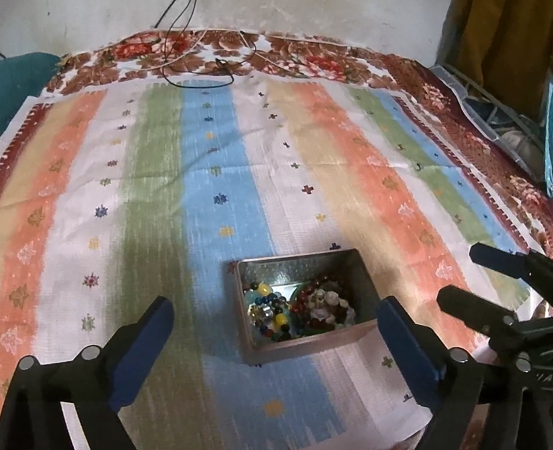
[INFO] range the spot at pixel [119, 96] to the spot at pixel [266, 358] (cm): 67.7
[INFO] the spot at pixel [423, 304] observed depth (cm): 33.1
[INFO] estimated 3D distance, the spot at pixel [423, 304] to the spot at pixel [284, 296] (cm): 21.1
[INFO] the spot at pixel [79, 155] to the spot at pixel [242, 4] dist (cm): 79.3
